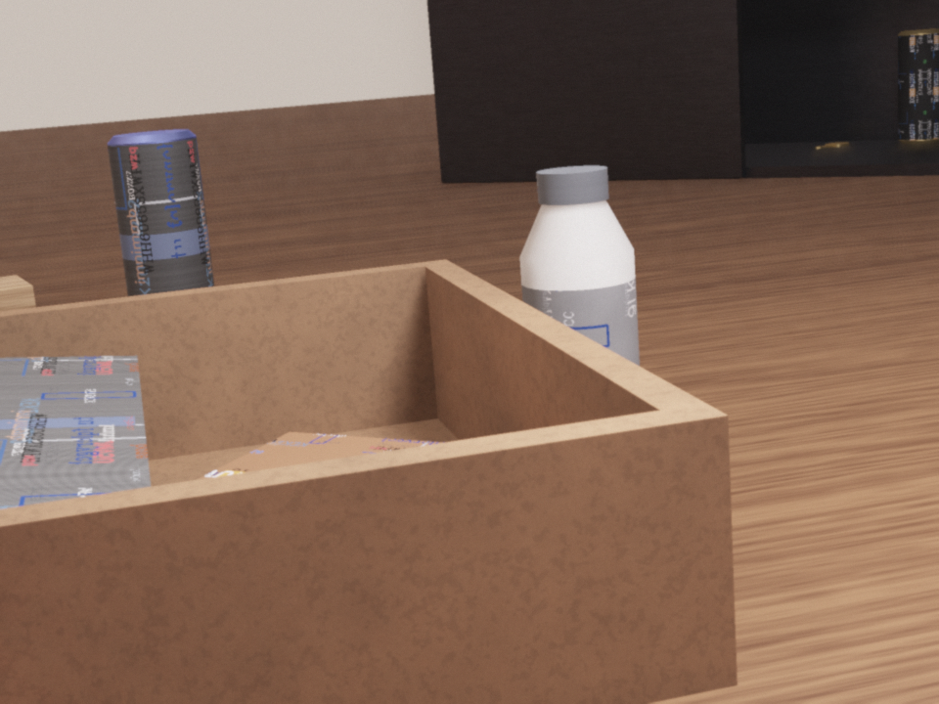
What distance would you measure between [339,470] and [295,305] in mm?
285

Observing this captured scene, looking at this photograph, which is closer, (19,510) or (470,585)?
(19,510)

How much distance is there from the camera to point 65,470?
0.394 meters

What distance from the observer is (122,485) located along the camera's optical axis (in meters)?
0.382

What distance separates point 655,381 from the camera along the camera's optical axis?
37.9cm

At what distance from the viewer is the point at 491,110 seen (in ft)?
5.405

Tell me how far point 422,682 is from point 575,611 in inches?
1.68

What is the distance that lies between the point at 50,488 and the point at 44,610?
0.077 meters

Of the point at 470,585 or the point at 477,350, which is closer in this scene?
the point at 470,585

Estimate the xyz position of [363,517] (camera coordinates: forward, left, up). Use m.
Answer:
(0.321, 0.025, -0.040)

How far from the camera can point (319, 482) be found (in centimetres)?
31.6

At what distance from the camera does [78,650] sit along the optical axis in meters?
0.310

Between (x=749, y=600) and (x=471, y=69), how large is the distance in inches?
51.65

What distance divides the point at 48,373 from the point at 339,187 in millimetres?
1281

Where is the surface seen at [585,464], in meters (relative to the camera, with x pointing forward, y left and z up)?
(0.333, -0.029, -0.028)

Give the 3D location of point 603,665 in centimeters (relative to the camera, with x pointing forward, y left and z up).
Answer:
(34.6, -3.5, -8.1)

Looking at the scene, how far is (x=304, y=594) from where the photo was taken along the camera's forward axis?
0.321m

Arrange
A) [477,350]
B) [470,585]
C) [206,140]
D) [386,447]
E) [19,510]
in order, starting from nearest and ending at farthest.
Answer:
1. [19,510]
2. [470,585]
3. [386,447]
4. [477,350]
5. [206,140]

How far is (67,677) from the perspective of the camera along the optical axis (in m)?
0.310

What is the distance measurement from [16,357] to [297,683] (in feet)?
0.982

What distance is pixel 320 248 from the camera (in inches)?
48.29

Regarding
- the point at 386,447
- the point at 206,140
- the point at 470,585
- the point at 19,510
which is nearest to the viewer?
the point at 19,510

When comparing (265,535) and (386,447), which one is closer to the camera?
(265,535)
